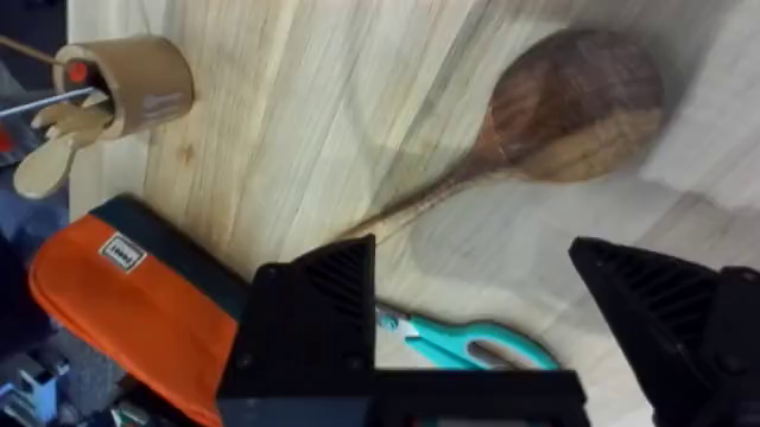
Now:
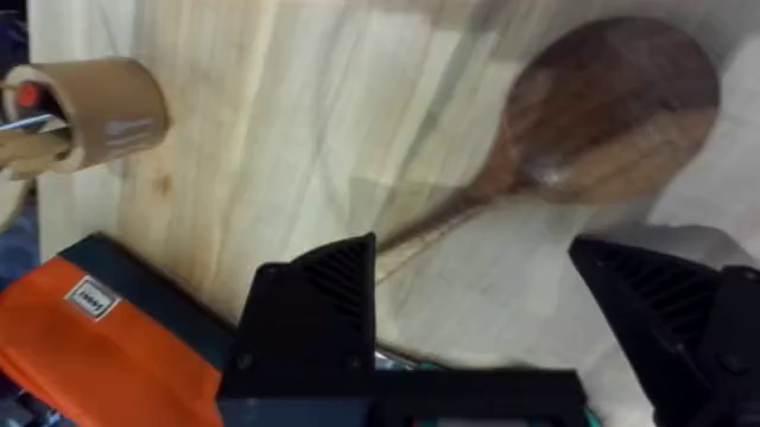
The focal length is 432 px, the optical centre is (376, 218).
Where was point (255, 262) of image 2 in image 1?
[268, 226]
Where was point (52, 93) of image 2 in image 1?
[99, 70]
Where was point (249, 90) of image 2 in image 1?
[270, 72]
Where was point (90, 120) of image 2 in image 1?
[131, 95]
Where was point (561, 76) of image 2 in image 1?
[538, 75]
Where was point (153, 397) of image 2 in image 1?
[179, 338]
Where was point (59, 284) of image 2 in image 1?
[93, 239]
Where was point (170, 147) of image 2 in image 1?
[195, 119]
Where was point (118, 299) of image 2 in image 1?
[145, 254]
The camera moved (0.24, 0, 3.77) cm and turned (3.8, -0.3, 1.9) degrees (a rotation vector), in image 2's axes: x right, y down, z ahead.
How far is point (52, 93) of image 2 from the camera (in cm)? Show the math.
In image 1: (99, 70)
Lens distortion: small
With the camera's turn undone = (99, 70) rotated by (-3.8, 0.3, -1.9) degrees = (103, 111)
Shift in x = 103 - 52 = 51 px
Pixels from centre = 103 - 376 = -273 px
Depth = (focal length · move right - pixels from centre · move ahead) / shift = (432 · 0.24 - (-273) · 3.77) / 51 = (103.68 - (-1029.21)) / 51 = 1132.89 / 51 = 22.2 cm
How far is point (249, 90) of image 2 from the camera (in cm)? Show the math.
In image 1: (270, 72)
Lens distortion: small
With the camera's turn undone = (270, 72) rotated by (-3.8, 0.3, -1.9) degrees = (270, 107)
Shift in x = 270 - 249 = 21 px
Pixels from centre = 270 - 376 = -106 px
Depth = (focal length · move right - pixels from centre · move ahead) / shift = (432 · 0.24 - (-106) · 3.77) / 21 = (103.68 - (-399.62)) / 21 = 503.3 / 21 = 24.0 cm
